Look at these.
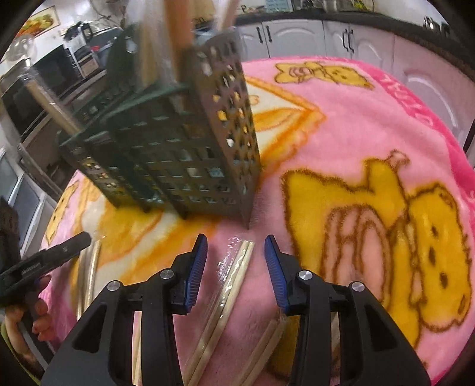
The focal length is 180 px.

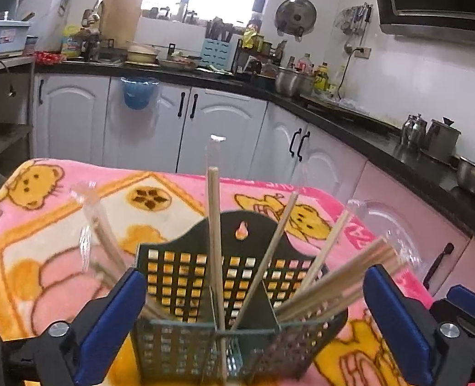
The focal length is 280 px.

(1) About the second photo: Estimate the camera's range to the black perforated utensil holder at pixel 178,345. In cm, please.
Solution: 19.3
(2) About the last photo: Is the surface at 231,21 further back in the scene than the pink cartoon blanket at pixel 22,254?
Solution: Yes.
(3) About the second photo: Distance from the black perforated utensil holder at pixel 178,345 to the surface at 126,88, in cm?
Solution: 119.7
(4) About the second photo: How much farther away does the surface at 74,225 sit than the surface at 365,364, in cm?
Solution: 12.1
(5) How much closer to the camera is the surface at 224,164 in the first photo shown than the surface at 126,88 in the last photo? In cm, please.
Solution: 104.6
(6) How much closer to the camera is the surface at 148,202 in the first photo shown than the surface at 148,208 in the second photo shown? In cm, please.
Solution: 33.7
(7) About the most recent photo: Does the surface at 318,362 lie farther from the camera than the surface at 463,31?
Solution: No.
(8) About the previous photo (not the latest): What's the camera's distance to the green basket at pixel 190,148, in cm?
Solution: 8.6
